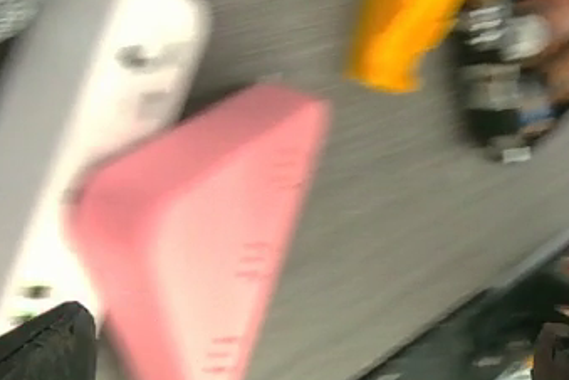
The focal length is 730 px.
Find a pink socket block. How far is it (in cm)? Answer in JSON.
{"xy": [187, 211], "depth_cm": 23.7}
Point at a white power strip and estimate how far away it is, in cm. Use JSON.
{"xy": [103, 64], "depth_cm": 22.5}
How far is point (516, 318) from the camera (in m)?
0.573
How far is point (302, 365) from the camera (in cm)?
40.5
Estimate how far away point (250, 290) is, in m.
0.309
